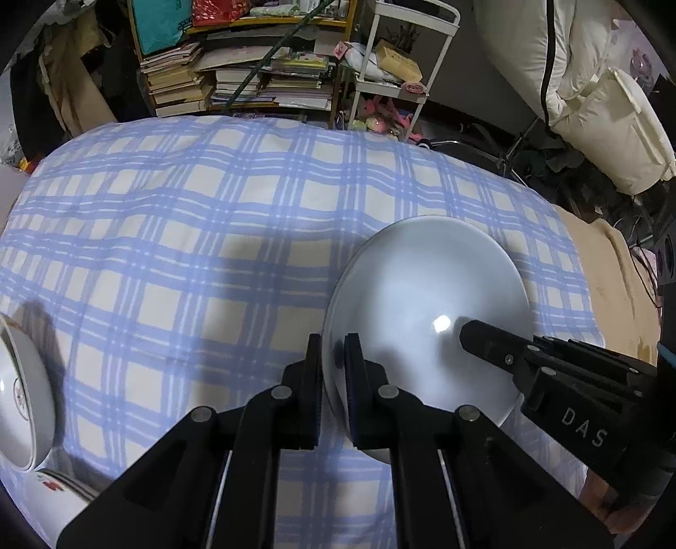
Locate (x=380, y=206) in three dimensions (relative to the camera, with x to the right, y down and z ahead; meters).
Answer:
(0.037, -0.056, 0.204)

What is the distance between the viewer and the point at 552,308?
7.49 inches

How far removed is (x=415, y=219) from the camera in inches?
4.44

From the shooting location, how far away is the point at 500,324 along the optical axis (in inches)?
4.90

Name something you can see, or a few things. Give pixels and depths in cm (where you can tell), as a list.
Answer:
- soft cloth (190, 237): 17.0 cm
- white wire cart (397, 68)

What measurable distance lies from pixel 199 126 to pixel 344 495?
35.6cm

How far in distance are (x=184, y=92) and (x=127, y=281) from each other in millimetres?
847

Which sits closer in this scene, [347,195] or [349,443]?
[349,443]

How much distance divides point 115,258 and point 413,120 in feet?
2.47

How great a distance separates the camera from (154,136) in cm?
20.9

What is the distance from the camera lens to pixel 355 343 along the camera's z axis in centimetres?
10.7

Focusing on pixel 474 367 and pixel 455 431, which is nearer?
pixel 455 431

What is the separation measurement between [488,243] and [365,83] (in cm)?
61.7

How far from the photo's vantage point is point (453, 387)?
0.13m

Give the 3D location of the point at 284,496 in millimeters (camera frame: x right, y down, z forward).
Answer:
(-31, 135, 115)

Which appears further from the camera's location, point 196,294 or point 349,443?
point 196,294

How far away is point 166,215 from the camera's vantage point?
0.17m

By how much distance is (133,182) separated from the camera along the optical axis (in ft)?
0.59
